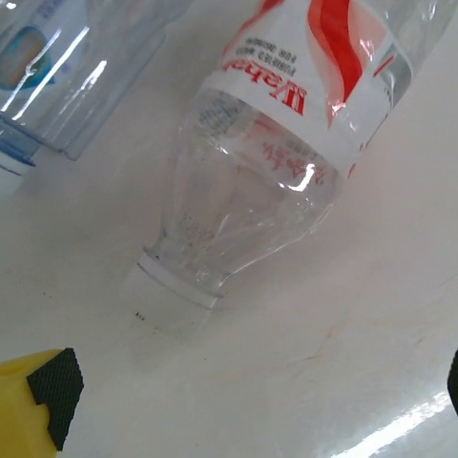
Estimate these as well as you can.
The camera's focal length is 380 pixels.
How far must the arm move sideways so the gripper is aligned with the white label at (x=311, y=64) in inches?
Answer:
0.6 inches to the right.
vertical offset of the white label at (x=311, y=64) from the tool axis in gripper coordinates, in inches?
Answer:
2.7 inches up.
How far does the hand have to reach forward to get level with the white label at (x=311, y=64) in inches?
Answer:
2.0 inches.
